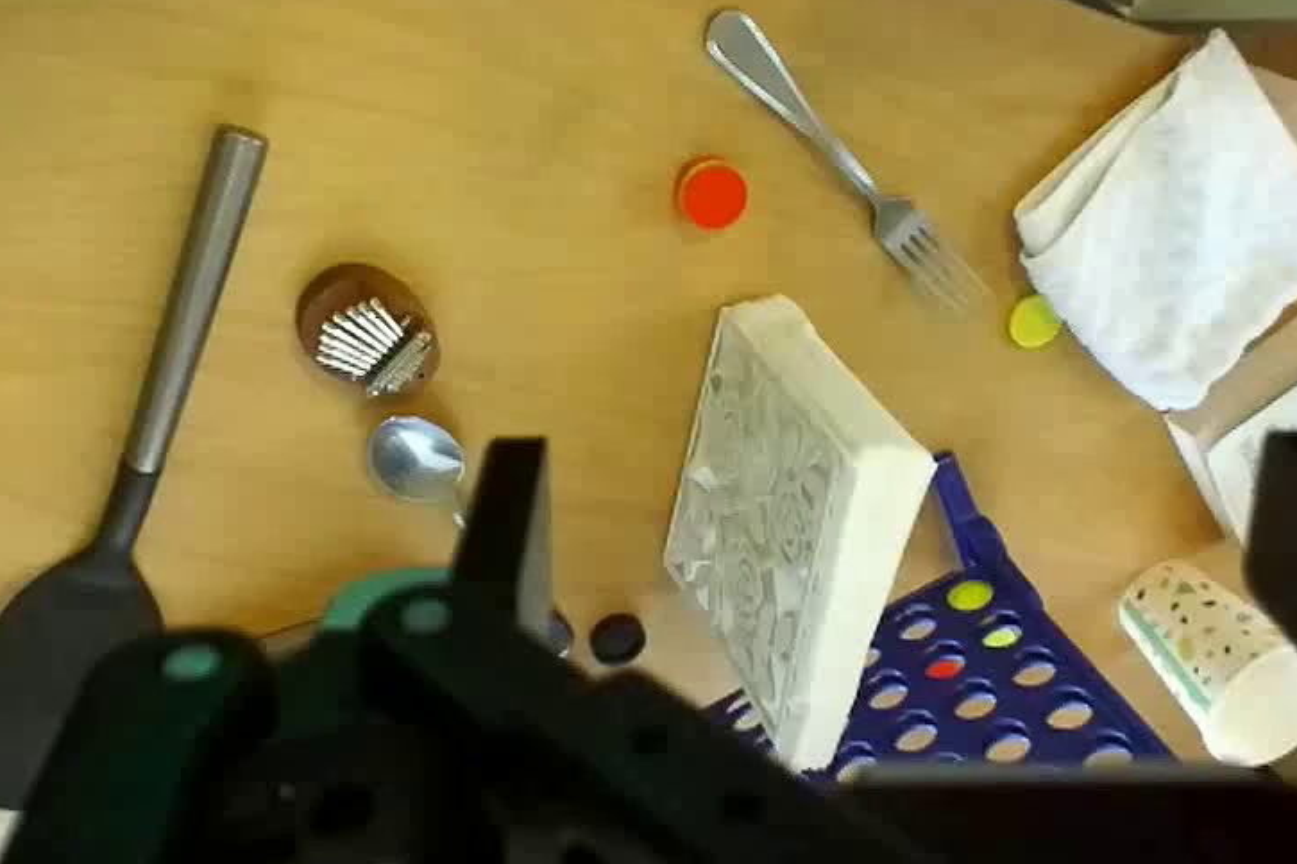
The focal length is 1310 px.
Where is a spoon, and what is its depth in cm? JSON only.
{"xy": [410, 446], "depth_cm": 62.6}
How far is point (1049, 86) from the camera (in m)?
0.67
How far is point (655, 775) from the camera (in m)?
0.09
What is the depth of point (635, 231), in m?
0.64
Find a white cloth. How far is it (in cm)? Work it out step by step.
Location: (1190, 222)
Edge pixels: (1074, 331), (1293, 141)
Apparent size = √((1293 - 1074)² + (331 - 141)²) = 290 px
Real size ≈ 15.2 cm
Distance = focal length × real size / apparent size = 1310 × 15.2 / 290 = 68.7 cm
